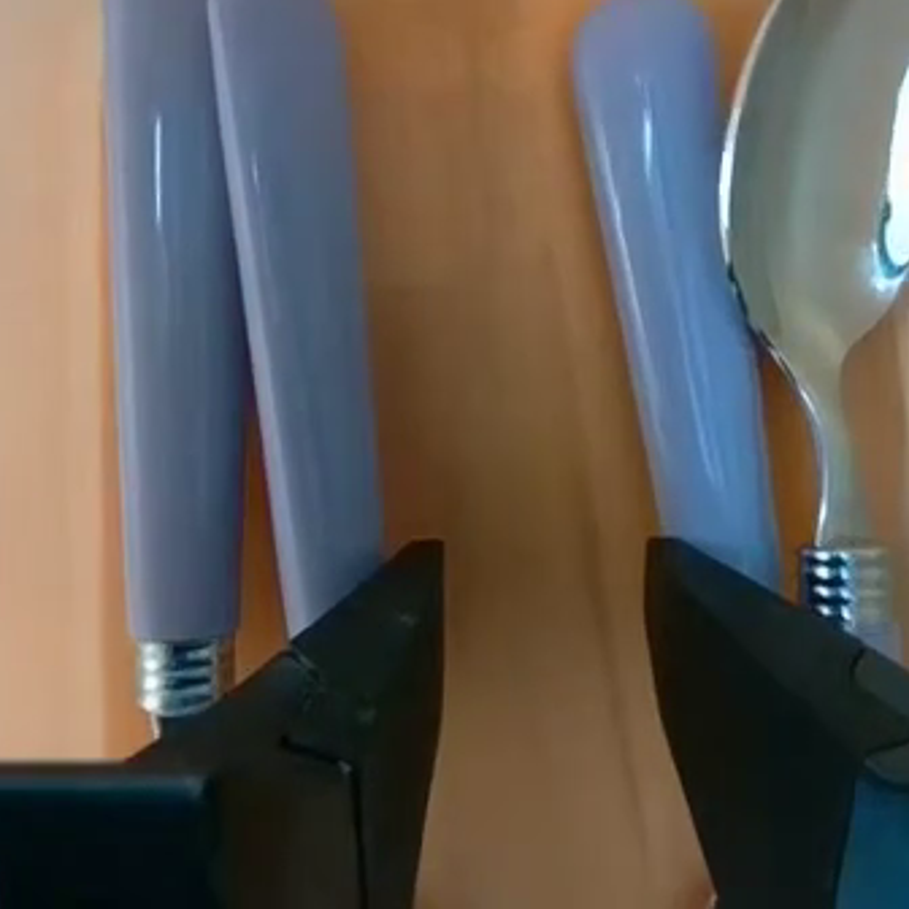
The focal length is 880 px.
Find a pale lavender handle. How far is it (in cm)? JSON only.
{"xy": [642, 47], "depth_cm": 9.9}
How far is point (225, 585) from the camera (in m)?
0.104
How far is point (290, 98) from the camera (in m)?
0.094
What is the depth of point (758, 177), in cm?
9.9
